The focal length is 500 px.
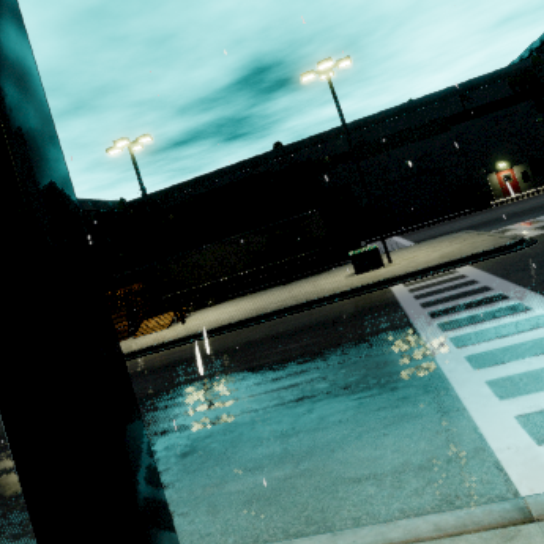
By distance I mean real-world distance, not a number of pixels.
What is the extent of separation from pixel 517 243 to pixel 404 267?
4.31m

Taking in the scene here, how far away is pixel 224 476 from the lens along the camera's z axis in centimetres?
764

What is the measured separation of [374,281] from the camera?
20.1 meters

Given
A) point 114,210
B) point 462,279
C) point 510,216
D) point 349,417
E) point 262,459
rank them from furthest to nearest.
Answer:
point 114,210 > point 510,216 > point 462,279 > point 349,417 > point 262,459

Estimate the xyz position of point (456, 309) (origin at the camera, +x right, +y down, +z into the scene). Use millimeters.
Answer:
(4545, 865, 13173)

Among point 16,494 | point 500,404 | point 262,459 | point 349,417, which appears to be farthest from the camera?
point 16,494

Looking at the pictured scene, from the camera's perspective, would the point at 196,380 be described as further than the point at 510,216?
No

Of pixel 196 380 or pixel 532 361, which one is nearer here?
pixel 532 361

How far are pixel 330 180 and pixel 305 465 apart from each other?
42177mm

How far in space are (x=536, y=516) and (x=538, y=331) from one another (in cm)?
598

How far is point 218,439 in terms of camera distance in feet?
30.2

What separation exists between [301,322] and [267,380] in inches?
239

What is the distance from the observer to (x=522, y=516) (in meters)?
4.57

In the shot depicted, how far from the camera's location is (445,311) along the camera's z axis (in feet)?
43.8

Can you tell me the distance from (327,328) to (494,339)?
6099 millimetres

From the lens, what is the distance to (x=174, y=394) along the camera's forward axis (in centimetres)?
1327

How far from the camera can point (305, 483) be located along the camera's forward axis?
679 centimetres

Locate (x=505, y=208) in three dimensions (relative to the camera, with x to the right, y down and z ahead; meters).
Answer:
(16.81, -4.78, 37.87)

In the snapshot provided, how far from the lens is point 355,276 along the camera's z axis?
2357 cm

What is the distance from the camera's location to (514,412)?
703 cm

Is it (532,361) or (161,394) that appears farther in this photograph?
(161,394)

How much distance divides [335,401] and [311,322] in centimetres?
805

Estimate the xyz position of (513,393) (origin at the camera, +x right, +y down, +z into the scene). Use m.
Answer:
(3.34, 1.65, 7.59)
